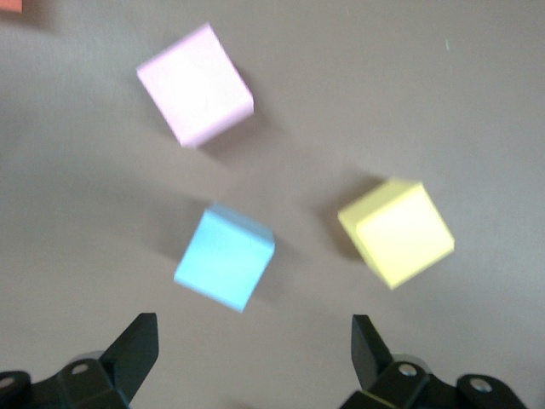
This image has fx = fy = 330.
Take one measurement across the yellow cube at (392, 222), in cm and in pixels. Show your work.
True size ≈ 8.3 cm
Edges: (373, 190), (422, 270)
Apparent size = √((422 - 373)² + (270 - 190)²) = 94 px
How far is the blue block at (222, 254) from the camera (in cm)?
25.7
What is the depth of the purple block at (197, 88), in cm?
23.8
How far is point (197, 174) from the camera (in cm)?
30.5
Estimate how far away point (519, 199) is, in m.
0.326
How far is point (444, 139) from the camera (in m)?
0.313
